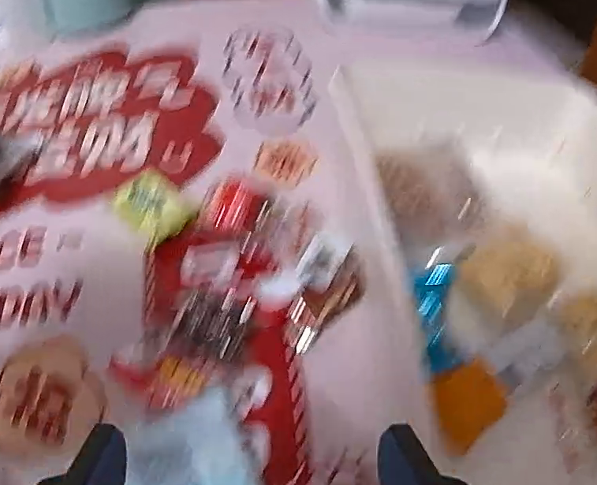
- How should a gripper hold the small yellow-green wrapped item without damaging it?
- Gently, with a light pinch
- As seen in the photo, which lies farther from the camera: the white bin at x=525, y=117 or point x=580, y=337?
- The white bin at x=525, y=117
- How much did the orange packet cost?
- The photo can't tell us what the orange packet cost.
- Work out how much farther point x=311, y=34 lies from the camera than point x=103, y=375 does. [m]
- ~0.295 m
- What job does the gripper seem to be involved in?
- It seems to be sorting small wrapped items between the table and a white container.
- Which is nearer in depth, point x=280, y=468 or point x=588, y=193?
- Point x=280, y=468
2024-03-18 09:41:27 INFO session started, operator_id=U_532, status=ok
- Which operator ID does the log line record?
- U_532
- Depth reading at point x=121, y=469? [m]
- ~0.102 m
